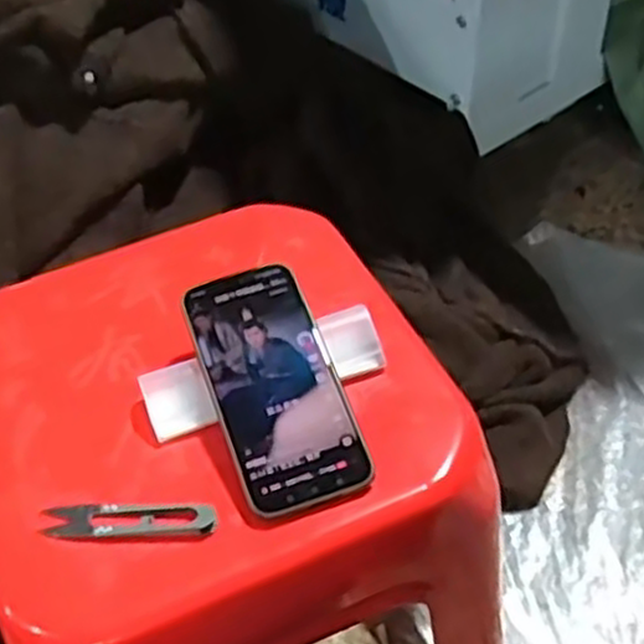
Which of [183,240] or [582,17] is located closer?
[183,240]

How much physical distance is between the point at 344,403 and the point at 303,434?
32mm

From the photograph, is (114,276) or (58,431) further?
(114,276)

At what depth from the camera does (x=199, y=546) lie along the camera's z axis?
479mm

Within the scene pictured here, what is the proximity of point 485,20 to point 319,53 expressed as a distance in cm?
23.7

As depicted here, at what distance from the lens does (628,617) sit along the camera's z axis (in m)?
0.947

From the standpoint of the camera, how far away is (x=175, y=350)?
581 mm

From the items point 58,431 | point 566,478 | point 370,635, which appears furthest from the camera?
point 566,478

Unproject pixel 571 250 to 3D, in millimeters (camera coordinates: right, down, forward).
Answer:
(388, -111, 1364)

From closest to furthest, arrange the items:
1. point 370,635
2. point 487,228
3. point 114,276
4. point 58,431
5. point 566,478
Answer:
point 58,431, point 114,276, point 370,635, point 566,478, point 487,228

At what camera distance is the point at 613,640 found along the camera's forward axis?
930mm

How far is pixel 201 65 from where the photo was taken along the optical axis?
108.8cm

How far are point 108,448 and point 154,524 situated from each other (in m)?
0.069

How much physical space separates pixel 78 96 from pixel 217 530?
2.240ft

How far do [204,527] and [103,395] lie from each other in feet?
0.422

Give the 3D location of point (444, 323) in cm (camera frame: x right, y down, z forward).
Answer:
(15.2, 0.2, 107.8)

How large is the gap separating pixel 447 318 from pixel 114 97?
47.9 cm

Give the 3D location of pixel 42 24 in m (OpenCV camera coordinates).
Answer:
(-0.305, -0.323, 0.962)

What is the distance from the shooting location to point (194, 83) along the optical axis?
108.1 cm

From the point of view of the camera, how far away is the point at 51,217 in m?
0.965

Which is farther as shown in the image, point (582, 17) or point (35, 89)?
point (582, 17)

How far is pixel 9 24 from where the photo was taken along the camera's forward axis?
3.158 ft

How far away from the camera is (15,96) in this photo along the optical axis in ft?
3.236
